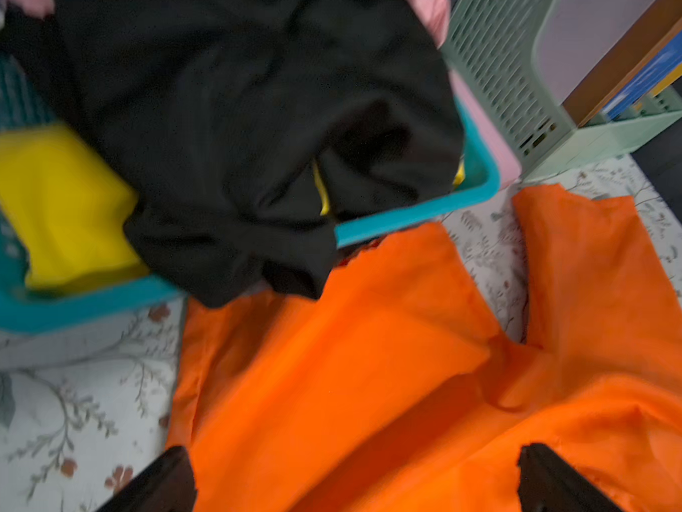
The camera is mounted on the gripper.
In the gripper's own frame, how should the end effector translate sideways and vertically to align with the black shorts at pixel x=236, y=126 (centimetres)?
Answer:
left 6 centimetres, up 7 centimetres
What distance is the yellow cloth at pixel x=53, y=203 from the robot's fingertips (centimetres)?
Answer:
18 centimetres
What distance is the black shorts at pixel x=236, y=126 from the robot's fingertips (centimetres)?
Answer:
14 centimetres
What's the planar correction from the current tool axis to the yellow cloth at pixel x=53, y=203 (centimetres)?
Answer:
left 14 centimetres, up 4 centimetres
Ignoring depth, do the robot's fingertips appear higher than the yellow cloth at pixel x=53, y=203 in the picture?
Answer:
no
